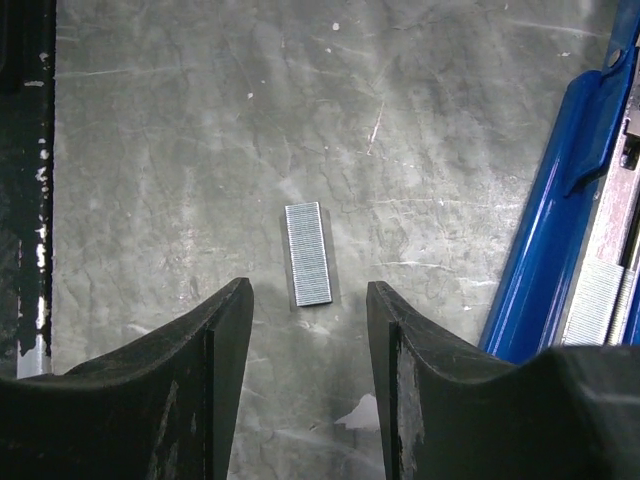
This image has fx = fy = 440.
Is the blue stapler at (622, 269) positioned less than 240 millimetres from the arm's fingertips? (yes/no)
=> Yes.
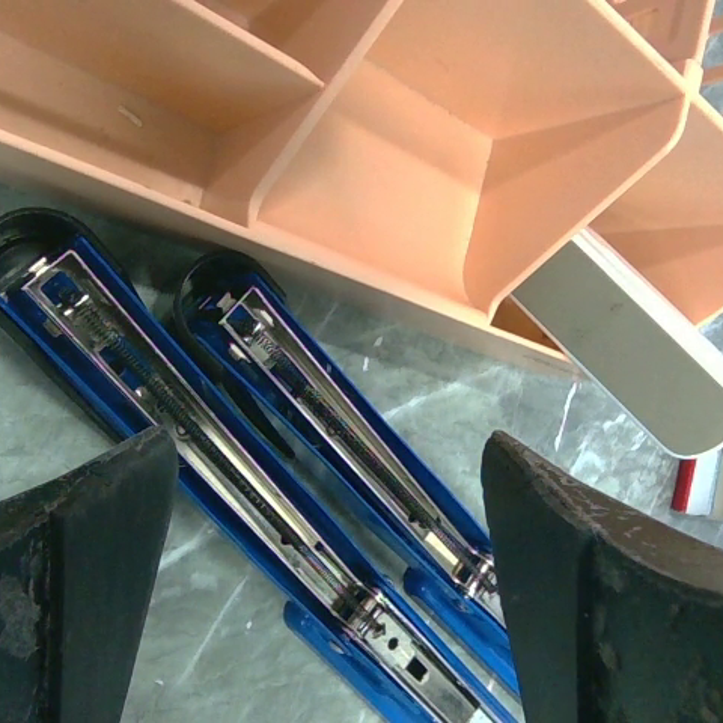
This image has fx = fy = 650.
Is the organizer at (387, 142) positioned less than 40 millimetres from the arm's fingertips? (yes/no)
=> No.
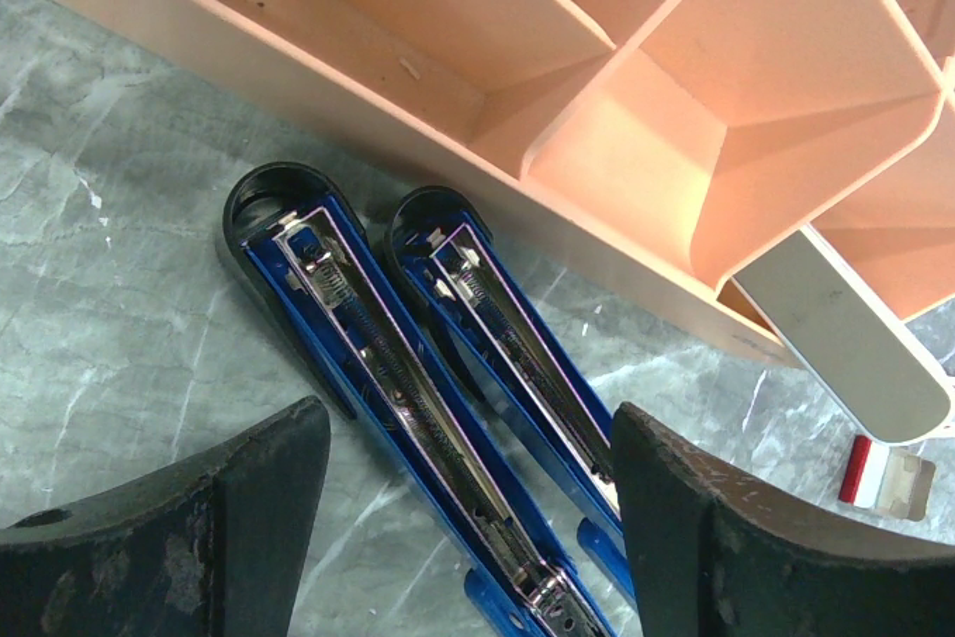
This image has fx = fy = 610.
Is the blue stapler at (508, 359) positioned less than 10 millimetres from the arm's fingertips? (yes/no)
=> No.
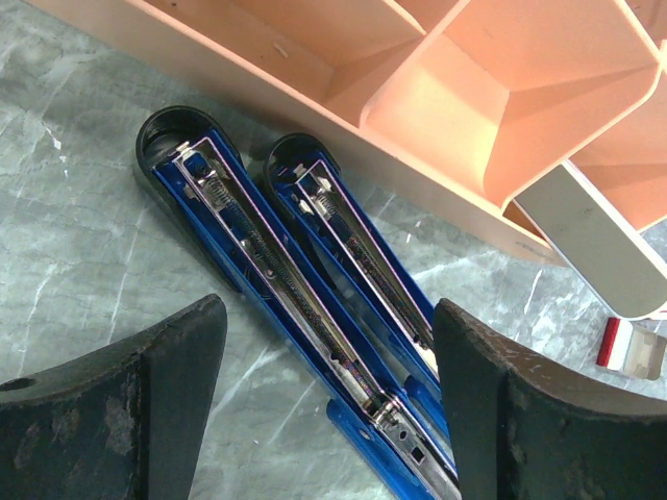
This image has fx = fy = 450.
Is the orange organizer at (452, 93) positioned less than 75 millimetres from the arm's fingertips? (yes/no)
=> No.
